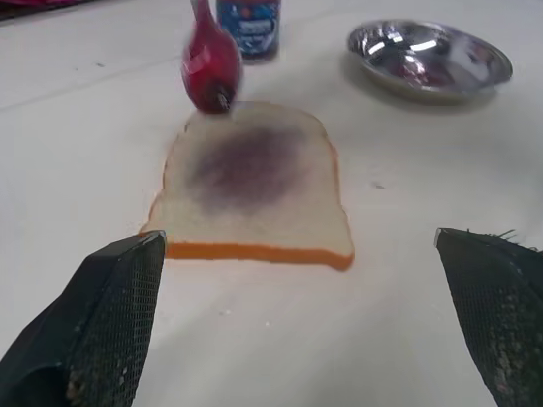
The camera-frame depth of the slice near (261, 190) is 22.1 cm.
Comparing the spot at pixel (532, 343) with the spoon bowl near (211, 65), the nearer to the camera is the spot at pixel (532, 343).
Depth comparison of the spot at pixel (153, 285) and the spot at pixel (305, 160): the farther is the spot at pixel (305, 160).
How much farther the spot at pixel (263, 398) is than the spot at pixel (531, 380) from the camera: 8.5 cm.
